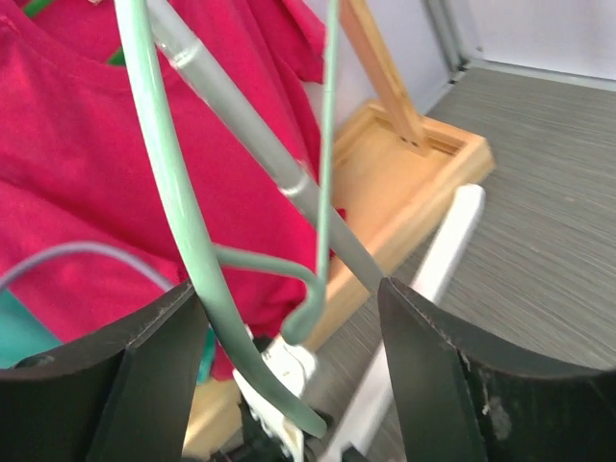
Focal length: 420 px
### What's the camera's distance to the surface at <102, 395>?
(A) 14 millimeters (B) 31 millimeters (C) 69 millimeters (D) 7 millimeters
C

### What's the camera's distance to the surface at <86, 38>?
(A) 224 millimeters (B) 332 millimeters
B

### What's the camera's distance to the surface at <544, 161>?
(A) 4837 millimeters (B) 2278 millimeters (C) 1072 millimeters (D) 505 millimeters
D

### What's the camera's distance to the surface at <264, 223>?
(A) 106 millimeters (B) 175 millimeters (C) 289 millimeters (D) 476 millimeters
D

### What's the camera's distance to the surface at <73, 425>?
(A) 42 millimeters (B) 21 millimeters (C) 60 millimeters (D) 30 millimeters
C

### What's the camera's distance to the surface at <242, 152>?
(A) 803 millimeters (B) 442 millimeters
B

